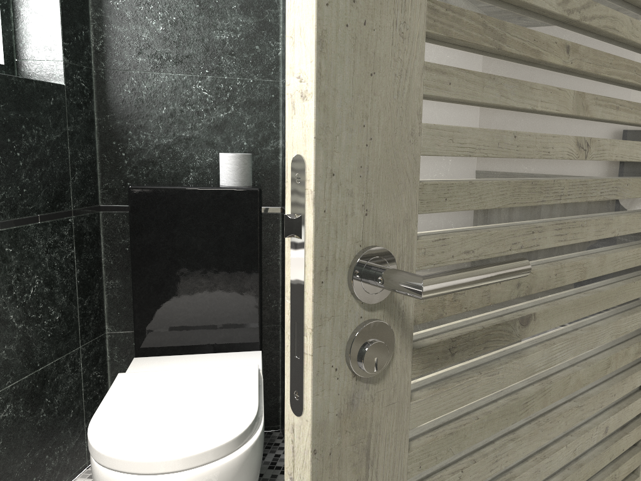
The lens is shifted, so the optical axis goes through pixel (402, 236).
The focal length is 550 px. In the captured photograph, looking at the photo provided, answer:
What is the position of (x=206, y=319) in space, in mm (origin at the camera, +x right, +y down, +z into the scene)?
(-798, 338, 2222)

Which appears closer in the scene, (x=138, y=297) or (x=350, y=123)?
(x=350, y=123)

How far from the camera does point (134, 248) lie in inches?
83.1

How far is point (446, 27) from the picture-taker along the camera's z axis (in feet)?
1.99

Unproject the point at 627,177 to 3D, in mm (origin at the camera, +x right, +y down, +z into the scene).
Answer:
(414, -108, 1007)

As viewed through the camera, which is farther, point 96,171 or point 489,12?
point 96,171

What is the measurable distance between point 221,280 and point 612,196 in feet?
5.57

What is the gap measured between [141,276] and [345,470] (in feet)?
5.94

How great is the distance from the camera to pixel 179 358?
213 cm

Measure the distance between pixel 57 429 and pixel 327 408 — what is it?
2027 mm

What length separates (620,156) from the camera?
93 cm

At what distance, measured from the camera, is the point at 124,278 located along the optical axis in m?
2.34

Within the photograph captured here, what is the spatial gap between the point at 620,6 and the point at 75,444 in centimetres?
243

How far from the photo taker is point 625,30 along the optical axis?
2.90 feet

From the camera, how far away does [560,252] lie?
0.88 m

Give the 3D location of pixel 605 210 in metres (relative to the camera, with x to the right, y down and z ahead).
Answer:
(0.36, -0.05, 0.97)

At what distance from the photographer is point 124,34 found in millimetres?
2196

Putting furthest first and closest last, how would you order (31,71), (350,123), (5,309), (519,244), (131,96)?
(131,96) → (31,71) → (5,309) → (519,244) → (350,123)

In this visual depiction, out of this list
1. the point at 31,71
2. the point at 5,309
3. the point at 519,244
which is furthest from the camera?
the point at 31,71

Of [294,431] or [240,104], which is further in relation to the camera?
[240,104]

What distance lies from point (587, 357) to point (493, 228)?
0.40 metres

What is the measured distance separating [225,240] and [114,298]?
1.98 feet

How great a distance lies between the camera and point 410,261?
62cm
